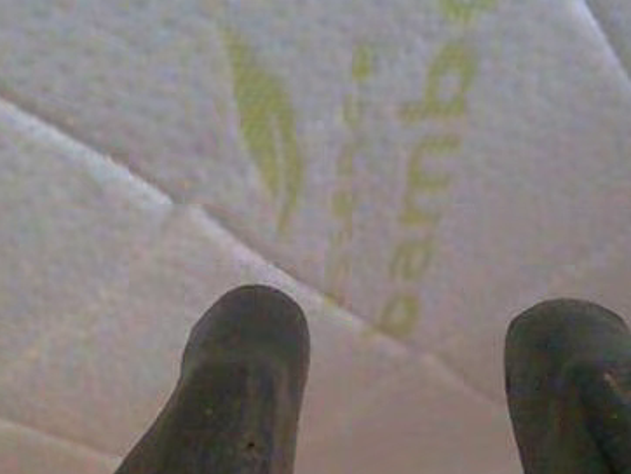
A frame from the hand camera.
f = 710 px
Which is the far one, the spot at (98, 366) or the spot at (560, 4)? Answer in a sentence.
Of the spot at (98, 366) and the spot at (560, 4), the one sitting further away is the spot at (98, 366).
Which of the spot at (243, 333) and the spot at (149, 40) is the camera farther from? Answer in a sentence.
Between the spot at (243, 333) and the spot at (149, 40), the object deeper in the scene is the spot at (149, 40).
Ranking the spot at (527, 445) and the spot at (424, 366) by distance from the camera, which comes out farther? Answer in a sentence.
Depth comparison of the spot at (527, 445) and the spot at (424, 366): the farther is the spot at (424, 366).
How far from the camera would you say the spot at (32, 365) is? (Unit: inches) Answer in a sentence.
Relative to the camera, the spot at (32, 365) sits at a depth of 8.7 inches.
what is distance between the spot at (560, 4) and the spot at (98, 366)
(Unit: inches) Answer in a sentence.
The distance from the spot at (560, 4) to the spot at (98, 366) is 6.7 inches.
